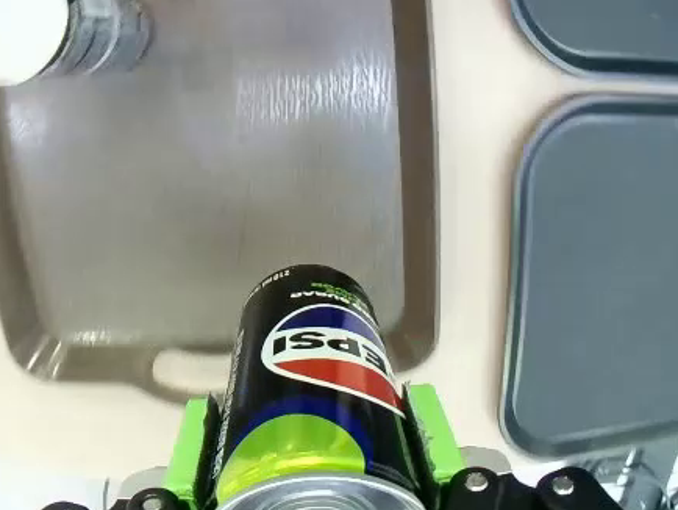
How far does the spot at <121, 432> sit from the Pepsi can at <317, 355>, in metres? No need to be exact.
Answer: About 0.32 metres, straight-line.
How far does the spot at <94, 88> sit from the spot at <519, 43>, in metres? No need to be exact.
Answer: About 0.25 metres, straight-line.
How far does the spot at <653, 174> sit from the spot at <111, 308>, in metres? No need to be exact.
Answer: About 0.37 metres, straight-line.
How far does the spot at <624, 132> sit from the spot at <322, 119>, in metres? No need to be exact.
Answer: About 0.19 metres, straight-line.
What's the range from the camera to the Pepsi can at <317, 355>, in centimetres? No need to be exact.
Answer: Maybe 13 centimetres.
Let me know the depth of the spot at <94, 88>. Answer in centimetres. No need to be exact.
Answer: It's 31 centimetres away.
